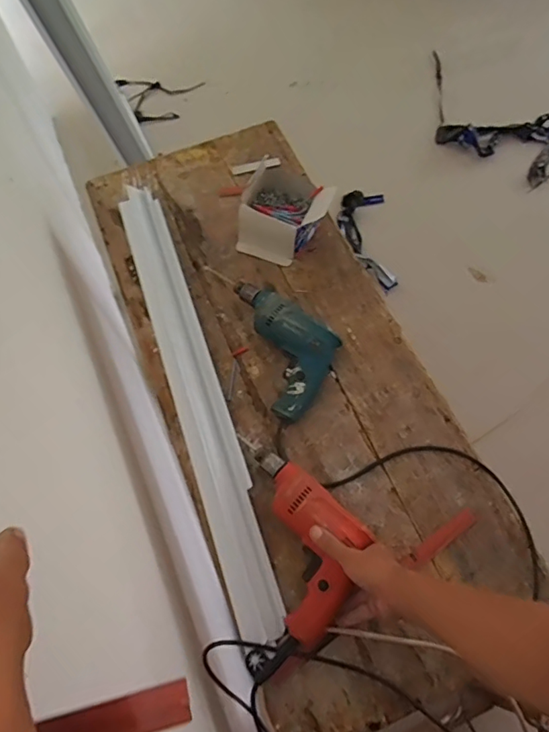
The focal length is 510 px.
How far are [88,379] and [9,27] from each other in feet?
5.78

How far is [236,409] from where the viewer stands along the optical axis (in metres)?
0.84

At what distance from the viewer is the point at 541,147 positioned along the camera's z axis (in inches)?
77.08

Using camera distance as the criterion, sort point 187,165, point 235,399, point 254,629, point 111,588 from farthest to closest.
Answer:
point 187,165, point 235,399, point 254,629, point 111,588

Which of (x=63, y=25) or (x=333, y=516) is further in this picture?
(x=63, y=25)

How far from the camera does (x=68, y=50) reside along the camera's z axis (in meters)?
1.33

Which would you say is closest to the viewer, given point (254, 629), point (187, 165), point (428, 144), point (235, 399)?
point (254, 629)

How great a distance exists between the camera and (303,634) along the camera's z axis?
0.66 metres

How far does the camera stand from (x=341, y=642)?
2.221 ft

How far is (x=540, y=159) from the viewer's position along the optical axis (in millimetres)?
1936

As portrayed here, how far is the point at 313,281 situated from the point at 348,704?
0.66m

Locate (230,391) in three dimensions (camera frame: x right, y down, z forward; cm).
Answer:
(-7.4, 4.2, 85.0)

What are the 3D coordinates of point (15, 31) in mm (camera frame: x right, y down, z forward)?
(-961, -1243, 1876)

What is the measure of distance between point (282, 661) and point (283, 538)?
0.16 metres

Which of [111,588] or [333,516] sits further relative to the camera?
[333,516]

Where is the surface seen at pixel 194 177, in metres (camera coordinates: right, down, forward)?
(-0.166, -0.392, 1.053)

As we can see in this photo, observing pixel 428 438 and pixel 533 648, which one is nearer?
pixel 533 648

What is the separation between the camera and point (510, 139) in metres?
1.98

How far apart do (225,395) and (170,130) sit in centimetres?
174.9

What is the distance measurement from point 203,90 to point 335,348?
1781 mm

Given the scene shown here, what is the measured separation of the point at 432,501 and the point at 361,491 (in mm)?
107

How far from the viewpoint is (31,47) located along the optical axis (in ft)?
6.36

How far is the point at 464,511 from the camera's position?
756 millimetres
